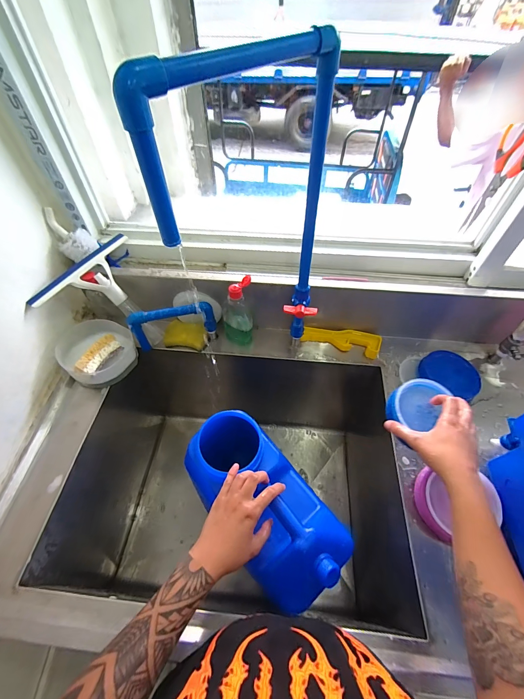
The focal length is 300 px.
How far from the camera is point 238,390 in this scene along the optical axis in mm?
944

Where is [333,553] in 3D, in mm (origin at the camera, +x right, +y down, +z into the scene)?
(111, 315, 471)

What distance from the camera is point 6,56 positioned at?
45.7 centimetres

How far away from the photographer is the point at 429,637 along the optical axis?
1.376 feet

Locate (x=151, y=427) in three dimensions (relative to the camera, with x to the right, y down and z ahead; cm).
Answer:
(-33.2, 23.3, 91.1)

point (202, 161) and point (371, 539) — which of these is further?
point (202, 161)

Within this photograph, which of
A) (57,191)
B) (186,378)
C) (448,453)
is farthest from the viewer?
(186,378)

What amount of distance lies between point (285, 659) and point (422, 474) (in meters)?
0.35

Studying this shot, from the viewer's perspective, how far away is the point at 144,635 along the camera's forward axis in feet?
1.11

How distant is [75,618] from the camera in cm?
41.8

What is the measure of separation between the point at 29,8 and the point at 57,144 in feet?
0.68

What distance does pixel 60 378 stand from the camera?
0.65 meters

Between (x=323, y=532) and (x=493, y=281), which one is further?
(x=493, y=281)

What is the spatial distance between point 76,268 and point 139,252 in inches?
5.61

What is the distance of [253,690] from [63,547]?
0.46 m

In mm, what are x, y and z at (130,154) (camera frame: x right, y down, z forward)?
(-335, -498, 775)

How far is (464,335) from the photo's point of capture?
73.3 centimetres

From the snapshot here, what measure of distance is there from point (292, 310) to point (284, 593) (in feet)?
1.55

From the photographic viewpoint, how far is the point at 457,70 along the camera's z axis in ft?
3.94

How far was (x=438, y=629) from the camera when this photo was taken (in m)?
0.43

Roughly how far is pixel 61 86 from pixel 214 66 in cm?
55.0

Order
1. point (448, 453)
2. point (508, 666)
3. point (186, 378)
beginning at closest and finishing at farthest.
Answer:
point (508, 666)
point (448, 453)
point (186, 378)
